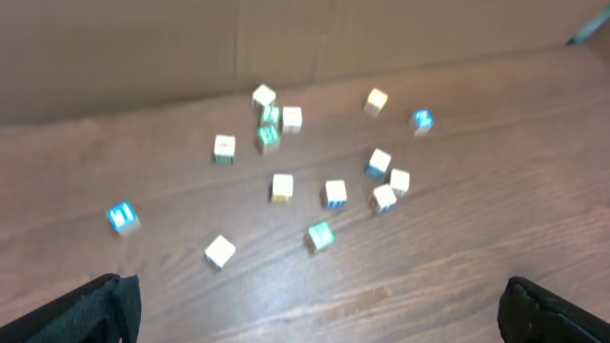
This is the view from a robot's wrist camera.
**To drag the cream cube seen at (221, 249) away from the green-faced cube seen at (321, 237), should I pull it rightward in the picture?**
No.

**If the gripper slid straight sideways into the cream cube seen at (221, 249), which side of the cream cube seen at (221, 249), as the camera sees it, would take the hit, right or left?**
Right.

